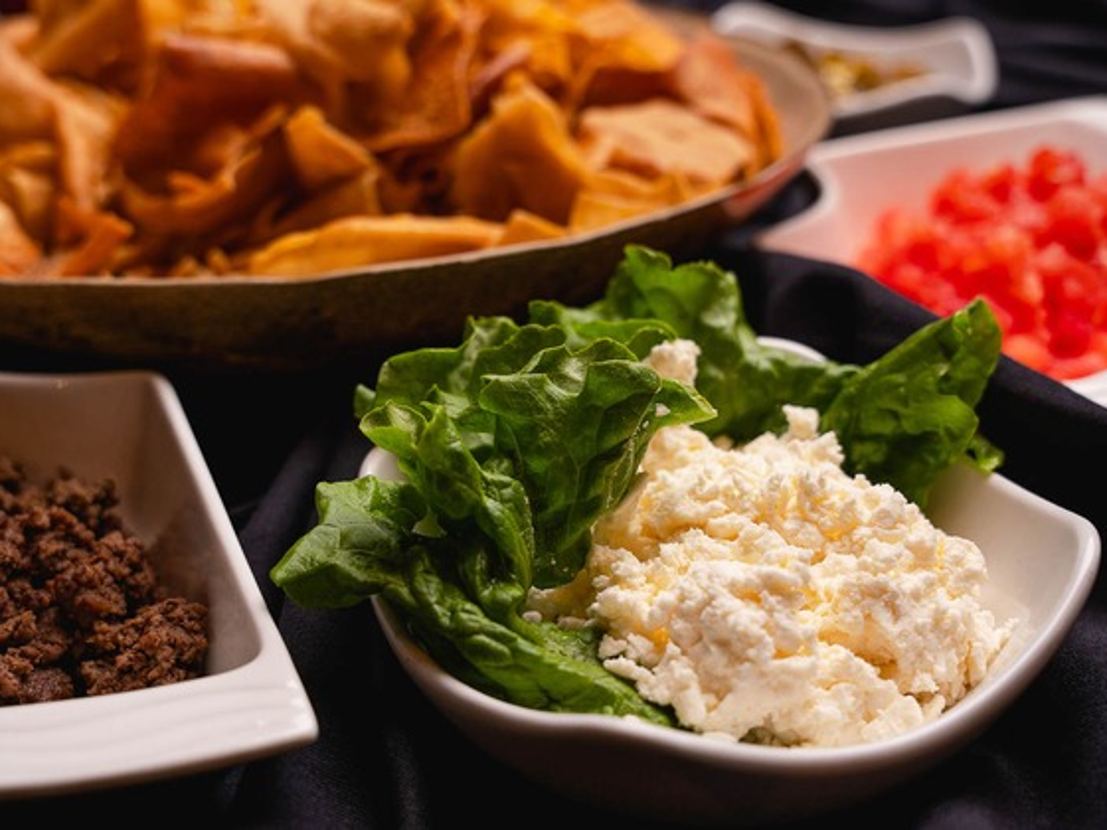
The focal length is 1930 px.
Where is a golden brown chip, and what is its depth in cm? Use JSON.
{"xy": [372, 244], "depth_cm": 54.6}
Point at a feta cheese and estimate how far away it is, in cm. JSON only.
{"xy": [781, 591], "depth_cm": 42.3}
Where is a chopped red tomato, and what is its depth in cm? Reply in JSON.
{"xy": [1034, 261], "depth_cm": 60.5}
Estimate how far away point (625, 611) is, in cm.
43.1
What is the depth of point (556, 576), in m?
0.45
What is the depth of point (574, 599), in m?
0.45
